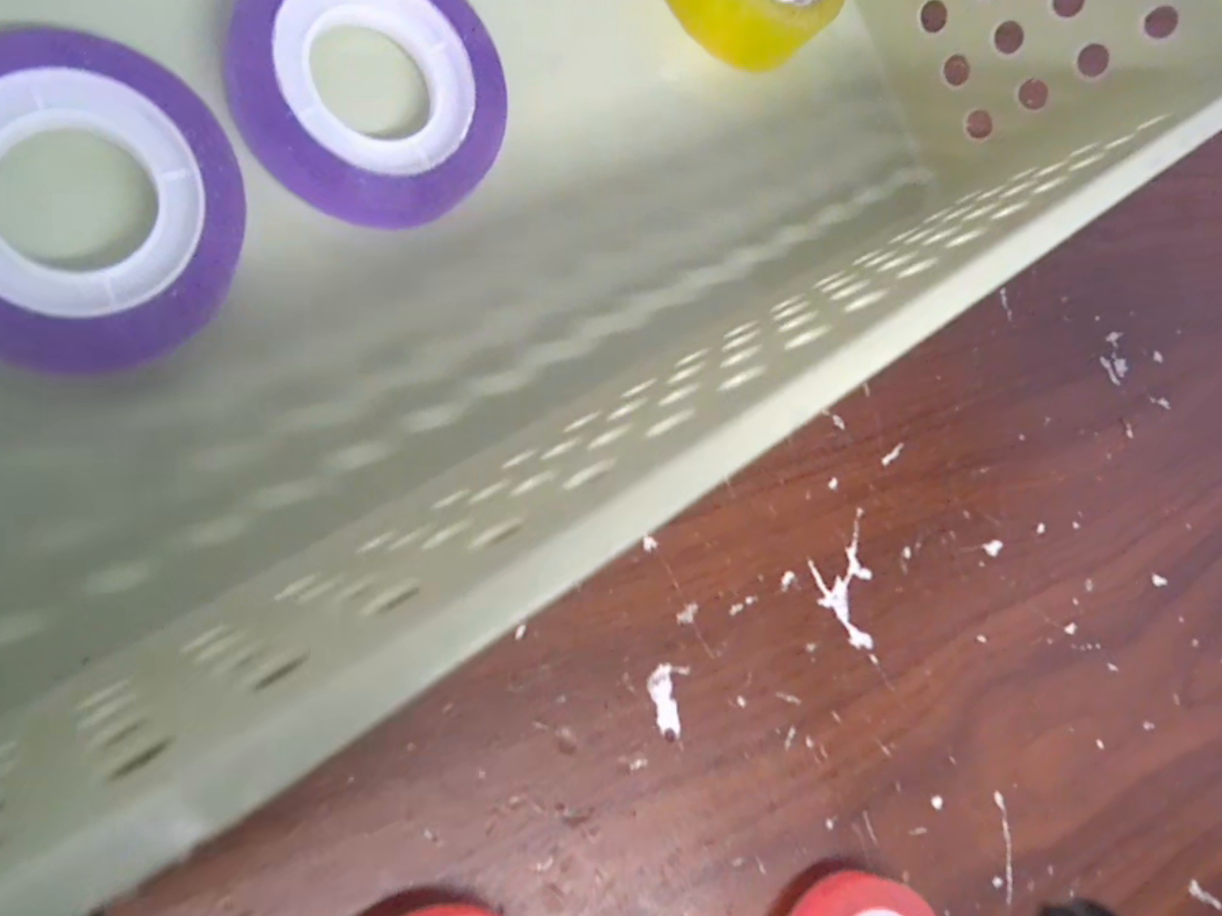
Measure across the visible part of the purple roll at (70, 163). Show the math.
Real size ≈ 5.4 cm
Opposite edges: (5, 358), (111, 42)
Size in the image = √((111 - 5)² + (358 - 42)²) = 333 px
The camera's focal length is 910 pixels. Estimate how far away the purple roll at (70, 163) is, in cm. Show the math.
Depth = focal length · real size / size in the image = 910 · 5.4 / 333 = 14.8 cm
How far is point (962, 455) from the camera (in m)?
0.262
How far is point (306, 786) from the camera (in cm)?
16.0
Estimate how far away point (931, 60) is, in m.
0.256
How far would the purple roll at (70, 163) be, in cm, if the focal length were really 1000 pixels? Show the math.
Depth = focal length · real size / size in the image = 1000 · 5.4 / 333 = 16.2 cm
